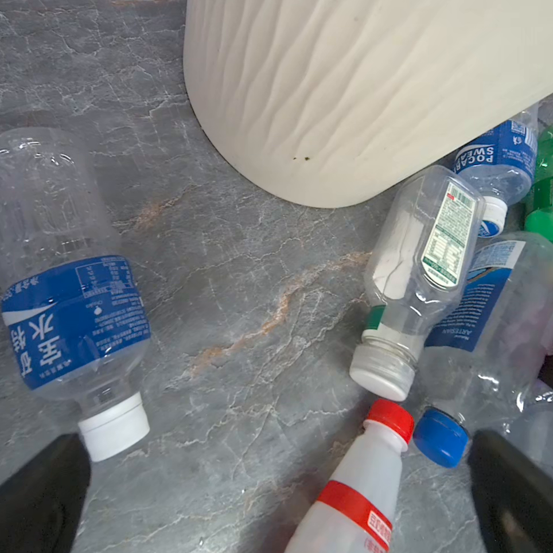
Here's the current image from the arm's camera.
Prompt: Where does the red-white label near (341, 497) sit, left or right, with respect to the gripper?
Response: right

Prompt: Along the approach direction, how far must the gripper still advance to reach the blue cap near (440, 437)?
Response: 109 mm

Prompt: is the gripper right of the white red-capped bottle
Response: no

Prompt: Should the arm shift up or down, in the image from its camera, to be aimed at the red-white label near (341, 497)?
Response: down

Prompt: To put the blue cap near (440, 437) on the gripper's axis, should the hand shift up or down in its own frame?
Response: down

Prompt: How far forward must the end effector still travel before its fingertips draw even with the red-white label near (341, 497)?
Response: 79 mm

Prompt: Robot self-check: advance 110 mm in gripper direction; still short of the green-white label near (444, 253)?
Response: yes

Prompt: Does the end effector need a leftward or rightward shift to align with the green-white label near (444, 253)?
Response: right

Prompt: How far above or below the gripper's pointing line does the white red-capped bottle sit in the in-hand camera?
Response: 149 mm down

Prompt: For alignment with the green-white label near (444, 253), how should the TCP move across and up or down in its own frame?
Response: 126 mm right and 44 mm down

